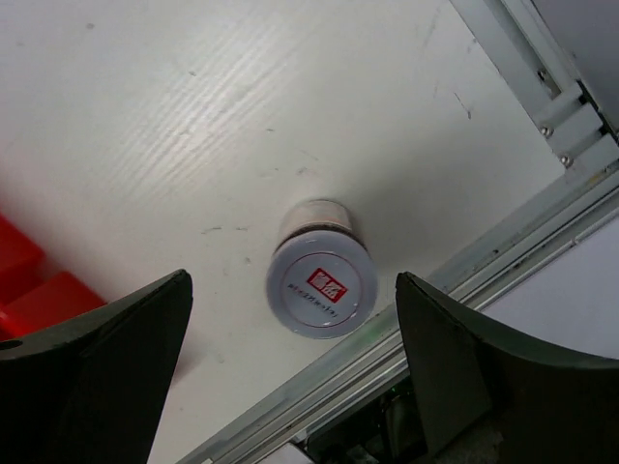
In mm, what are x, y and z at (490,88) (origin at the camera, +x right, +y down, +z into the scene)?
(126, -104, 261)

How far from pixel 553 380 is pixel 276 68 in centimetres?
25.4

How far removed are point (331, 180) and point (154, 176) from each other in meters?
0.133

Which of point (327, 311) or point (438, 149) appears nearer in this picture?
point (327, 311)

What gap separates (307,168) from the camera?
28.0 cm

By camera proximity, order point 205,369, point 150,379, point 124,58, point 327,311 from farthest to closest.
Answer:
1. point 205,369
2. point 124,58
3. point 327,311
4. point 150,379

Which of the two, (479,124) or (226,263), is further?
(226,263)

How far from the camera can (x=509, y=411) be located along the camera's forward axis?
0.214 ft

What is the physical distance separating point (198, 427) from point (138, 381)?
29.0 cm

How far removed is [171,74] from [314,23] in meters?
0.105

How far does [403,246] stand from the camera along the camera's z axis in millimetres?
296

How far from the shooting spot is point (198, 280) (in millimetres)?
307

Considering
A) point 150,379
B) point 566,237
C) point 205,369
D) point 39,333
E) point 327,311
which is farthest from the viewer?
point 205,369

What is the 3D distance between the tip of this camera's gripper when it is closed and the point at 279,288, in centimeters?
5.6

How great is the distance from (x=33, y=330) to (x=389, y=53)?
296 millimetres

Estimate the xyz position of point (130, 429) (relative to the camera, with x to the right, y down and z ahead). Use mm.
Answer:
(-47, 51, 99)

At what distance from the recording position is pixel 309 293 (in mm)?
203

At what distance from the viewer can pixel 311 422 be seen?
35.2 centimetres

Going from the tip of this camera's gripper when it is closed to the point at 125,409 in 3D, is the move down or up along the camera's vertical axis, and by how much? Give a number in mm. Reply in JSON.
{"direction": "down", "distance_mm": 28}

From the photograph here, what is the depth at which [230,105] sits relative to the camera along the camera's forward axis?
26.7 centimetres

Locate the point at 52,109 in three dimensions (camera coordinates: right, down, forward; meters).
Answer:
(-0.186, -0.093, 0.271)

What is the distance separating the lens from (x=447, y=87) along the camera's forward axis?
10.30 inches

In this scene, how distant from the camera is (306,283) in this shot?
0.202 m

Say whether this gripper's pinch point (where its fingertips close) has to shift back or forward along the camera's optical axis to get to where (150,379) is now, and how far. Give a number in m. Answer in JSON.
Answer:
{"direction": "back", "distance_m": 0.038}

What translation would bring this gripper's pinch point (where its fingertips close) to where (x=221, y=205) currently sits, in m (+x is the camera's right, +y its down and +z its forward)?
(-0.061, -0.041, 0.139)

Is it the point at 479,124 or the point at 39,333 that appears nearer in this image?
the point at 39,333

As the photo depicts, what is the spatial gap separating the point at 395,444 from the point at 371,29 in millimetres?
296
